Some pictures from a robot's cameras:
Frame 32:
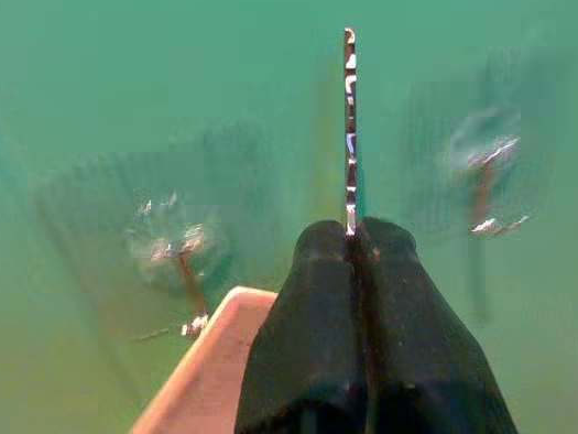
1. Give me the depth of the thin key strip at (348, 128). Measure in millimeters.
About 108 millimetres.
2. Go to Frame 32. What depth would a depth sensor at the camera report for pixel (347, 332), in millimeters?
It's about 64 millimetres away.
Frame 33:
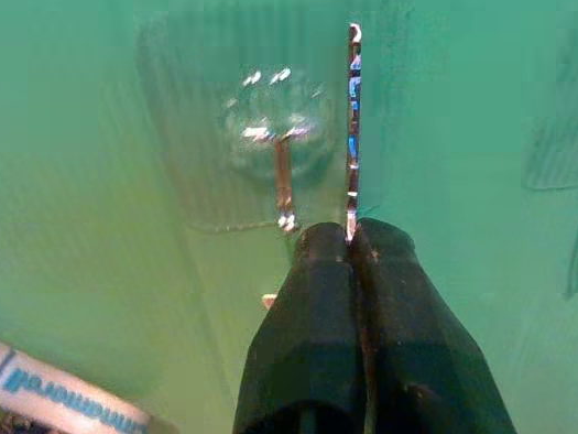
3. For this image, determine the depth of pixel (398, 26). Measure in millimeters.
About 92 millimetres.
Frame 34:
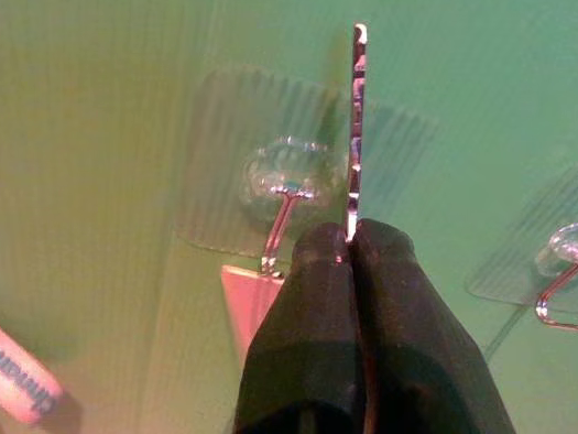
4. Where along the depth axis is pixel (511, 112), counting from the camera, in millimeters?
That's 106 millimetres.
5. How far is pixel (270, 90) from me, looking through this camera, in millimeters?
It's about 99 millimetres away.
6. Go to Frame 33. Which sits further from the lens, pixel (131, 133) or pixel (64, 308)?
Pixel (64, 308) is the farther one.
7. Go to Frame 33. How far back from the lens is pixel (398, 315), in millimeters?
That's 66 millimetres.
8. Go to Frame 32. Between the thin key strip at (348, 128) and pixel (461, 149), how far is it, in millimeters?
They're about 37 millimetres apart.
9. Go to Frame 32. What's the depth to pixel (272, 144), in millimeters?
Depth: 105 millimetres.
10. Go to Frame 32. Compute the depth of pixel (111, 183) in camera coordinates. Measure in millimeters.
It's about 100 millimetres away.
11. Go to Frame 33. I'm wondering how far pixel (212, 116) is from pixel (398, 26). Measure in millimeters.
Roughly 44 millimetres.
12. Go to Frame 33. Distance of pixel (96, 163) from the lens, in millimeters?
Looks like 103 millimetres.
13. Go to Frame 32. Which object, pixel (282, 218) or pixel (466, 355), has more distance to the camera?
The more distant is pixel (282, 218).
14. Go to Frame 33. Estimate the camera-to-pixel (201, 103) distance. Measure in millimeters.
Roughly 98 millimetres.
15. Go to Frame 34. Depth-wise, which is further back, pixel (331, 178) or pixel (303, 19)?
Pixel (331, 178), I'd say.
